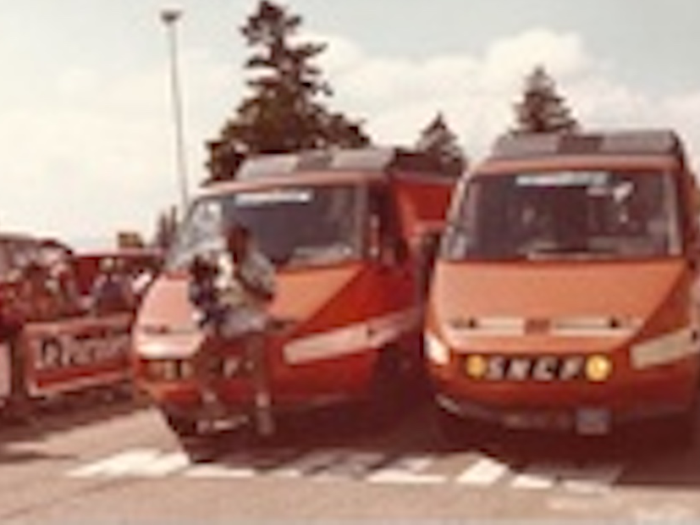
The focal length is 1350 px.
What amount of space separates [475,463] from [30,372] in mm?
7013

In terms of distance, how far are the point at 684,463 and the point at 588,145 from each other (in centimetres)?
327

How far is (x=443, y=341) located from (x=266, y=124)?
53.5 metres

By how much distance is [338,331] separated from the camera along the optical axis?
1116 centimetres

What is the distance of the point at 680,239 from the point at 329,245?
3.07m

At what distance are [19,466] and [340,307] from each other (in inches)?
121

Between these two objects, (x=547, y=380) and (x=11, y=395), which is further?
(x=11, y=395)

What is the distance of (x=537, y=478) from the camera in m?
9.59

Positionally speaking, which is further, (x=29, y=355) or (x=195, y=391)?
(x=29, y=355)

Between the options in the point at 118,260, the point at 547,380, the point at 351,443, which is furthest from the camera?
the point at 118,260

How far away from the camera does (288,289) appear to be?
37.4 feet

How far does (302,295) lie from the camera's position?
11.2 meters

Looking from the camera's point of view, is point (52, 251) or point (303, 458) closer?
point (303, 458)

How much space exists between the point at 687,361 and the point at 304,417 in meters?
3.80

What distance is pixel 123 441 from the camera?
12.6 m

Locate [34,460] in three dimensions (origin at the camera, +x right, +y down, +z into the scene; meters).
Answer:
(-2.76, 1.73, 11.80)

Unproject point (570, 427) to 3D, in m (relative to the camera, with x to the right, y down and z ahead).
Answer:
(1.59, 1.19, 9.71)

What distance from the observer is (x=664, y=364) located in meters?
9.71

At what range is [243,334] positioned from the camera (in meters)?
10.8

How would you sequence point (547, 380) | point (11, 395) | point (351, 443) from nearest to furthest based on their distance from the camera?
point (547, 380), point (351, 443), point (11, 395)

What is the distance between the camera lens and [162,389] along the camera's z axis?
1114 cm

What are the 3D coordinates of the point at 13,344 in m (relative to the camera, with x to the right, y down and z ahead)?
(-3.81, 0.92, 15.23)

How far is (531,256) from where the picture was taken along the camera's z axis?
10885mm
